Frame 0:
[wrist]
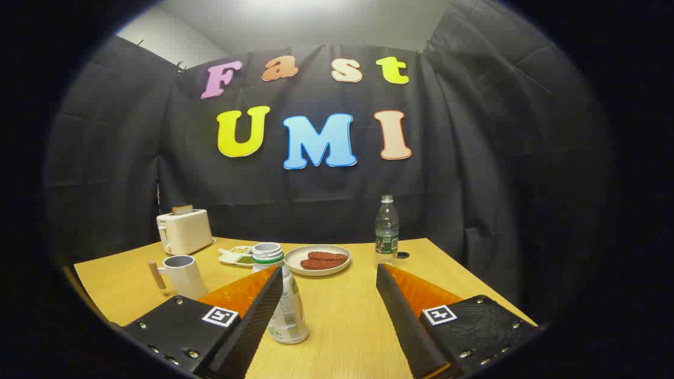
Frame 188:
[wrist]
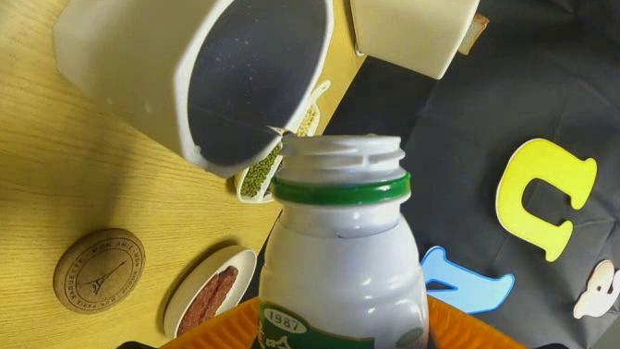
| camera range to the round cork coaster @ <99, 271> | 18.7 cm |
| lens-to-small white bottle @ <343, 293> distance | 7.1 cm |
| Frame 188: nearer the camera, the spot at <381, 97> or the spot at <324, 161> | The spot at <324, 161> |
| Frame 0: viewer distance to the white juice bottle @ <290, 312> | 19.0 cm |
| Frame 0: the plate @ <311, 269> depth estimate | 48.5 cm |
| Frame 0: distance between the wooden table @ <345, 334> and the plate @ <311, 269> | 27.3 cm |
